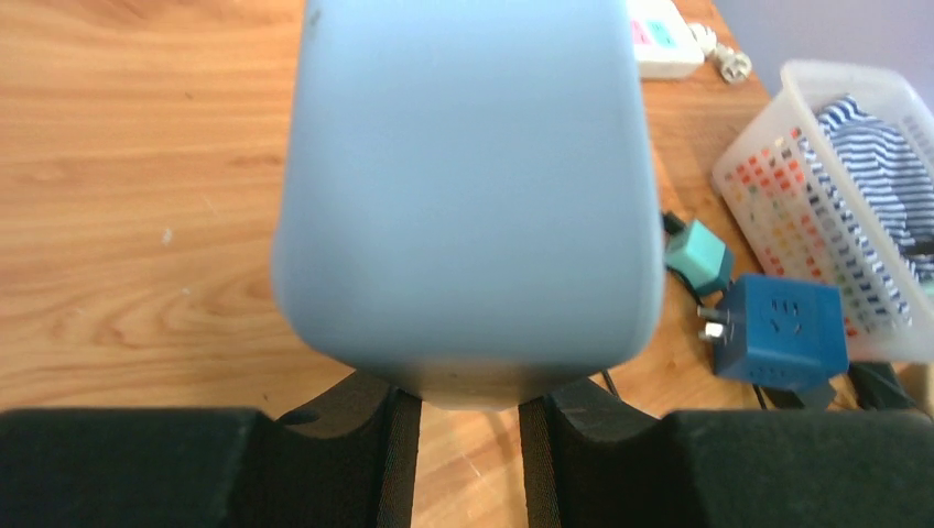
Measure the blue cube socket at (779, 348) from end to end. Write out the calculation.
Real size: about 7.4 cm
Edges: (774, 387), (790, 279)
Size in pixels = sqrt((790 - 774)^2 + (387 - 279)^2) = 109 px
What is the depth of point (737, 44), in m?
0.620
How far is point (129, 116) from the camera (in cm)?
21.4
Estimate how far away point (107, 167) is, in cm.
20.2
